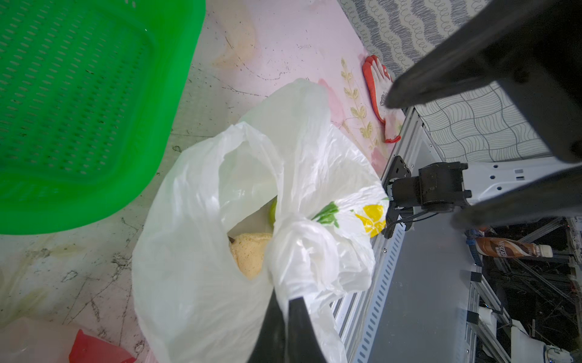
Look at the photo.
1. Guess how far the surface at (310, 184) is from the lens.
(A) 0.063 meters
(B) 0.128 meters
(B)
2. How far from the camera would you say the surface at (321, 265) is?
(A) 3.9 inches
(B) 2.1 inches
(A)
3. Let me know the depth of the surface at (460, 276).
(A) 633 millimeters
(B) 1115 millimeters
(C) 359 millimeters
(A)
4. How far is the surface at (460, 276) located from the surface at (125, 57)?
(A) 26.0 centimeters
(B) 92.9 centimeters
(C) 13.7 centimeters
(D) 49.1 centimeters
(B)
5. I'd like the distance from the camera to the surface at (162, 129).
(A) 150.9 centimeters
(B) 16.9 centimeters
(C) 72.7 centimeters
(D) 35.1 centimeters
(B)
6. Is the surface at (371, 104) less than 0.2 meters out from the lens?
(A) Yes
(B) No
(B)
